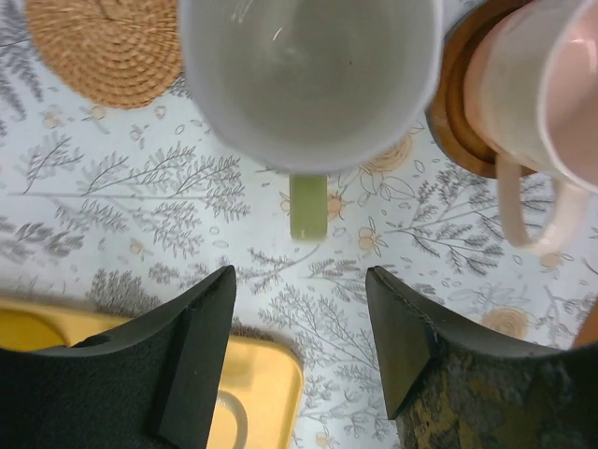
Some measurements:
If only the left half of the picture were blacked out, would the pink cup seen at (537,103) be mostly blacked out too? no
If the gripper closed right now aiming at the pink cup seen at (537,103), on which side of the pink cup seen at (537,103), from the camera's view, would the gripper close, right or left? left
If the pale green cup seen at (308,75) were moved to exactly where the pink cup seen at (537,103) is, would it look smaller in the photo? no
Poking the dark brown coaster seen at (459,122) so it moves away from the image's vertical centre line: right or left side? left
